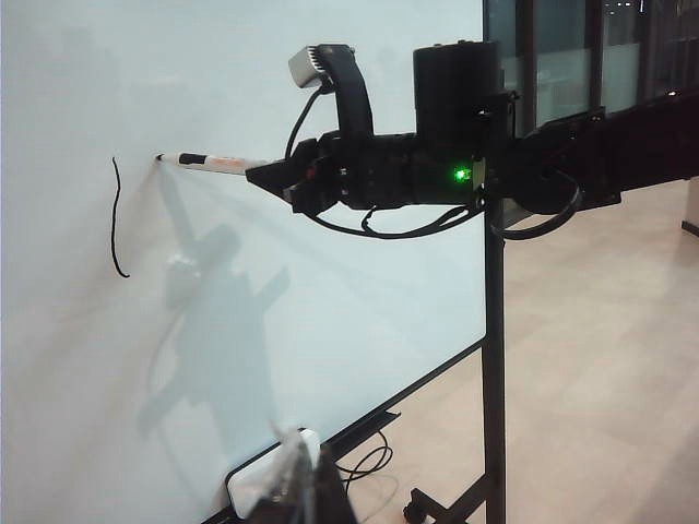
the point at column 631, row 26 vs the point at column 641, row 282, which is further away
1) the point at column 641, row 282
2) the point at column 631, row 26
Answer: 2
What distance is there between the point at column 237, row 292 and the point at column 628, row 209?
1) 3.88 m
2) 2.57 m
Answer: 1
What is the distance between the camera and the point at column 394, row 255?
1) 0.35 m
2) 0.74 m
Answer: 2
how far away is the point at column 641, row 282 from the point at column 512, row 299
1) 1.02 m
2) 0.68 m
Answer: 2
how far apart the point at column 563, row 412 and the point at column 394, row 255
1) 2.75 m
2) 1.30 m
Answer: 2
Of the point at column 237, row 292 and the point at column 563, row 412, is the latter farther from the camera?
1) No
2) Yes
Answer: 2
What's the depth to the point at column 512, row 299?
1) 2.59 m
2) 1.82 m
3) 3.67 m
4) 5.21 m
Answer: 1
